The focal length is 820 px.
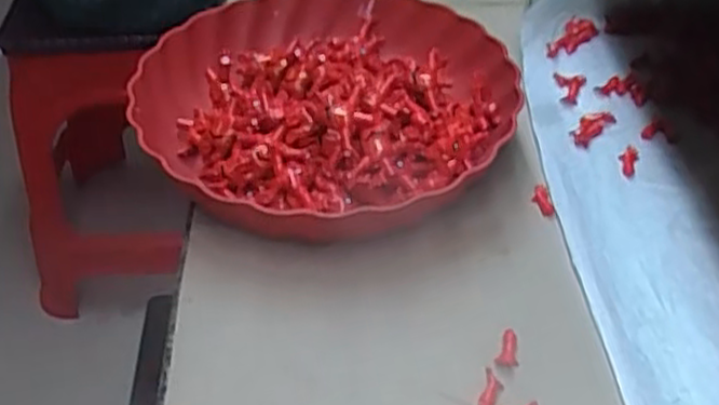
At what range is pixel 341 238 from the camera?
0.461m

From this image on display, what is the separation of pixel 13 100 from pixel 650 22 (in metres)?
0.957

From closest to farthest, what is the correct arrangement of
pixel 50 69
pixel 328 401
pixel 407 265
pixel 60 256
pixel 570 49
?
pixel 328 401
pixel 407 265
pixel 570 49
pixel 50 69
pixel 60 256

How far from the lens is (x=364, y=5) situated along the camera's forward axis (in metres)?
0.586

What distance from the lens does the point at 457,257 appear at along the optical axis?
46.7 cm

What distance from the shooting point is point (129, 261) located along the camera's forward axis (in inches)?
48.85

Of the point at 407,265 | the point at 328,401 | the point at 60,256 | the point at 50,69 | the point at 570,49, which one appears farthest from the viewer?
the point at 60,256

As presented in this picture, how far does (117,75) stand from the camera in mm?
1081

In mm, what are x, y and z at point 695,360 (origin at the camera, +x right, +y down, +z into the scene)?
(164, 77, 397)

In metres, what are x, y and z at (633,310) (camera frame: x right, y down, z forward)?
(0.141, 0.056, 0.422)

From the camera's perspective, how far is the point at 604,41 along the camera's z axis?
58.2 centimetres

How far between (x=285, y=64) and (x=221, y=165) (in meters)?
0.085

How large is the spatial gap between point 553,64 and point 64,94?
77.1cm

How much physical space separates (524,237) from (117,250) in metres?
0.884

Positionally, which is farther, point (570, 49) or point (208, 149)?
point (570, 49)

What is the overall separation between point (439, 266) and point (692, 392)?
0.146 meters

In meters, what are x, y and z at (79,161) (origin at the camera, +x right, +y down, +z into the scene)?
(-0.509, -0.075, 1.510)

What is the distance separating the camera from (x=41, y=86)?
1.126 m

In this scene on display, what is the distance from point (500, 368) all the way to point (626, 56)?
0.271 m

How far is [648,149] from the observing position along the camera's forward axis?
0.507m

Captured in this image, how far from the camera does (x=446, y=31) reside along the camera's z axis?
0.568 meters

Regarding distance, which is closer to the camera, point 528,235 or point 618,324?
point 618,324

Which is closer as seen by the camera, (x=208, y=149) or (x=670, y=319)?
(x=670, y=319)
